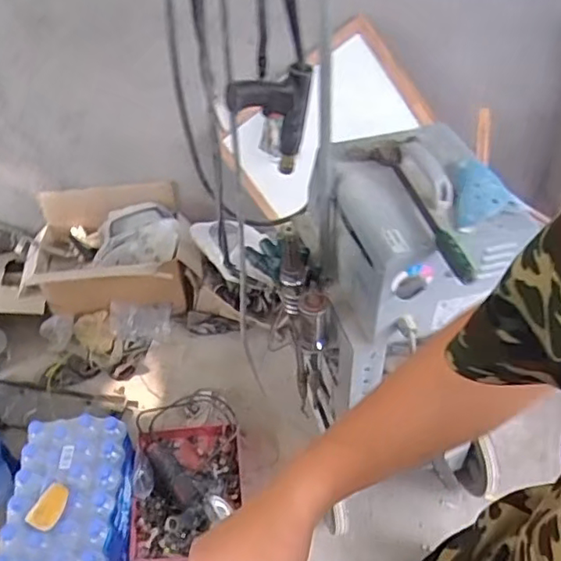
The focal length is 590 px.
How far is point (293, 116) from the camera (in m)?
0.91
